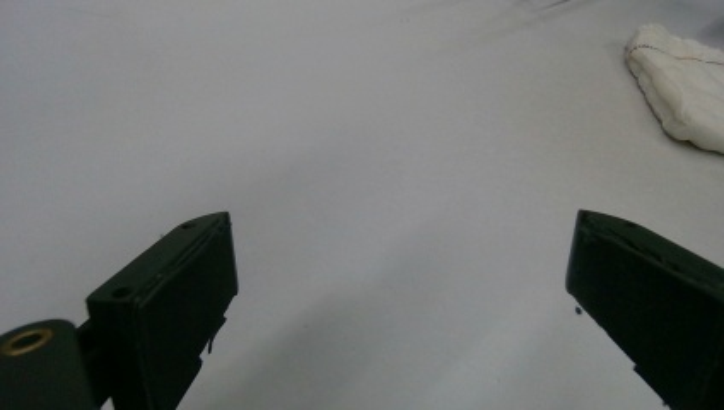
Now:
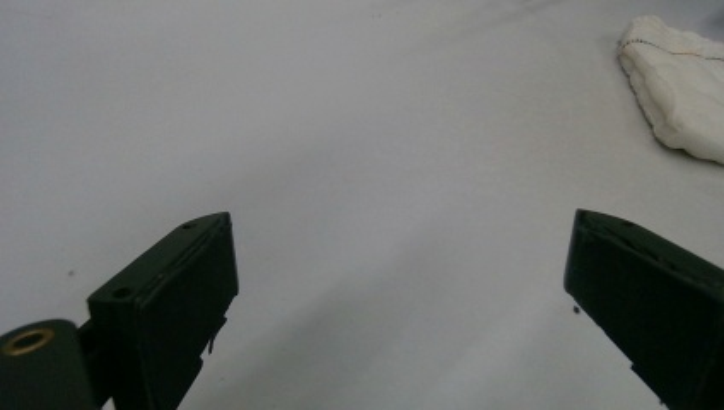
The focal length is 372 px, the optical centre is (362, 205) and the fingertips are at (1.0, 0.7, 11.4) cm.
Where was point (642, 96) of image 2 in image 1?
[651, 95]
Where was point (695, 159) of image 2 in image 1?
[701, 150]
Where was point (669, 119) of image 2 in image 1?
[677, 114]
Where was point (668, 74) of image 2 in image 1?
[674, 75]
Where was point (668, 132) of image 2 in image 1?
[676, 125]
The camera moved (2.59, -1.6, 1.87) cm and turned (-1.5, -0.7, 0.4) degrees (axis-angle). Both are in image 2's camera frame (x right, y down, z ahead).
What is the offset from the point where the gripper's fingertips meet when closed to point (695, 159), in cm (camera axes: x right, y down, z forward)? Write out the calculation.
Match in image 1: (701, 150)
Lens distortion: small
Corrected for the turn = (701, 150) rotated by (1.5, 0.7, -0.4) degrees = (710, 137)
Parallax in y = 137 − 159 = -22 px
Pixels from centre = 137 − 205 = -68 px
Depth = (focal length × move down − pixels from centre × move ahead) / parallax = (372 × (-1.6) − (-68) × 1.87) / (-22) = (-595.2 − (-127.16)) / (-22) = -468.04 / (-22) = 21.3 cm
Right of the camera ≈ 19.3 cm
Down from the camera ≈ -2.6 cm
Offset = (right, down, depth) − fingertips = (19.3, -2.6, 21.3) − (1.0, 0.7, 11.4) = (18.3, -3.3, 9.9) cm
Between the fingers? no
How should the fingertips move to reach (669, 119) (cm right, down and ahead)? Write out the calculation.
Match in image 1: (677, 114)
Lens distortion: small
Corrected for the turn = (677, 114) rotated by (1.5, 0.7, -0.4) degrees = (686, 100)
Parallax in y = 100 − 119 = -19 px
Pixels from centre = 100 − 205 = -105 px
Depth = (focal length × move down − pixels from centre × move ahead) / parallax = (372 × (-1.6) − (-105) × 1.87) / (-19) = (-595.2 − (-196.35)) / (-19) = -398.85 / (-19) = 21.0 cm
Right of the camera ≈ 17.5 cm
Down from the camera ≈ -4.9 cm
Offset = (right, down, depth) − fingertips = (17.5, -4.9, 21.0) − (1.0, 0.7, 11.4) = (16.5, -5.6, 9.6) cm
Between the fingers? no
